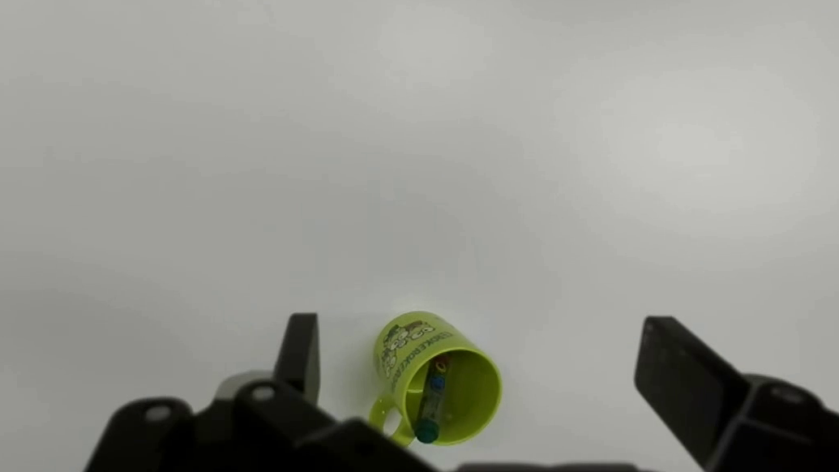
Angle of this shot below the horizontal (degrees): 68
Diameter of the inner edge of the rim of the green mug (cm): 7.9
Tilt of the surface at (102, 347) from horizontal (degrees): 0
